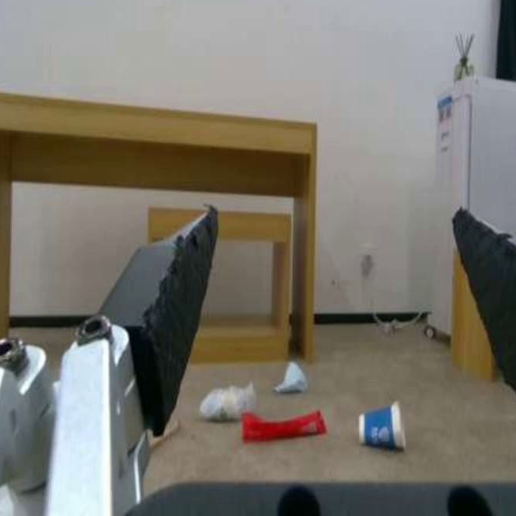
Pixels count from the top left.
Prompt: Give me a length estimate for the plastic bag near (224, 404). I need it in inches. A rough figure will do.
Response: 6

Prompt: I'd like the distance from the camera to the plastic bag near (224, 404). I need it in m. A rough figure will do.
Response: 1.07

